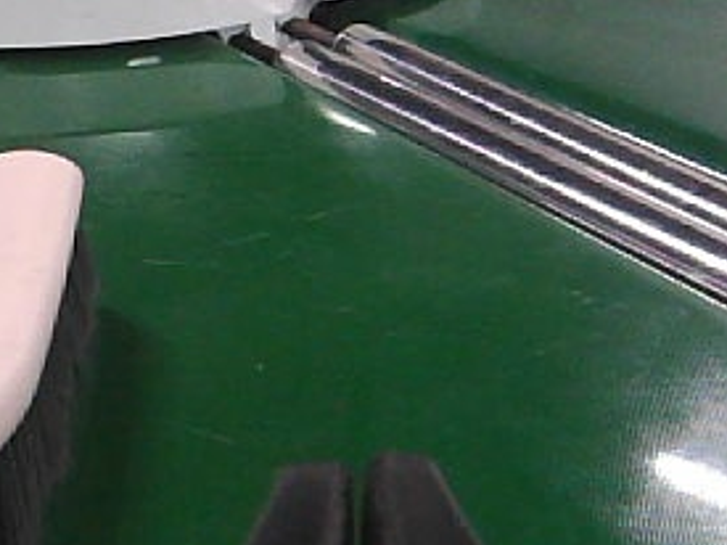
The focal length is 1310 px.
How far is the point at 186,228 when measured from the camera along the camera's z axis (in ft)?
1.639

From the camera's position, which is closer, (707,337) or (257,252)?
(707,337)

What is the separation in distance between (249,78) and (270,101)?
0.031 m

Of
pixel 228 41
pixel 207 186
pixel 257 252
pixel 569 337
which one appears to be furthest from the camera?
pixel 228 41

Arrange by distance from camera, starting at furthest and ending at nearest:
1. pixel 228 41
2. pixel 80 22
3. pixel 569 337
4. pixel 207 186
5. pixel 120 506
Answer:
pixel 228 41
pixel 80 22
pixel 207 186
pixel 569 337
pixel 120 506

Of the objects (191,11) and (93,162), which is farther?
(191,11)

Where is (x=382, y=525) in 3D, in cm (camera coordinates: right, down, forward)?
(0.1, 2.0, 10.4)

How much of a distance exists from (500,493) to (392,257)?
0.446ft

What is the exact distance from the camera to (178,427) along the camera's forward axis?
0.392m

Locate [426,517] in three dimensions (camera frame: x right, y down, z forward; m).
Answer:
(0.005, 0.020, 0.106)

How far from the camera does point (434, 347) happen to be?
1.434 ft

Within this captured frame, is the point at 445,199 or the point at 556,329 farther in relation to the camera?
the point at 445,199

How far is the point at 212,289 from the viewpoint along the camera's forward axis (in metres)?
0.462

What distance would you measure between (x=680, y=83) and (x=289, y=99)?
0.209m

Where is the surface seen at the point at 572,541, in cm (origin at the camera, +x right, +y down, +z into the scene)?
(5.7, 7.3, 35.9)

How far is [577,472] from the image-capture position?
1.262ft

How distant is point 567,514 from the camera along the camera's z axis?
0.368 metres

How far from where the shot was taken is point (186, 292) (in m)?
0.459

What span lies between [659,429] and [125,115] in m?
0.295

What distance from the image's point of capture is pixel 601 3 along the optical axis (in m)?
0.789

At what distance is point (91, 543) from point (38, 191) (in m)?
0.110

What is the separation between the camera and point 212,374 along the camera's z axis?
418 mm
